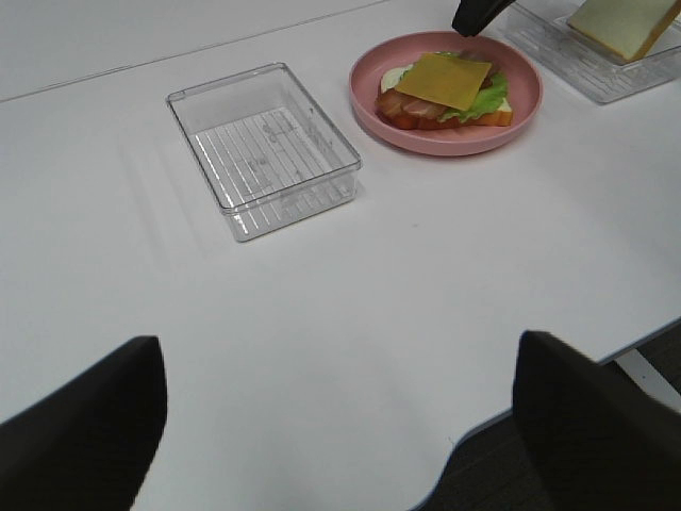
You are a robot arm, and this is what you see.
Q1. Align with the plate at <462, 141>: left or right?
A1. Right

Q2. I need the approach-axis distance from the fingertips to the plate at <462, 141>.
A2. 0.412m

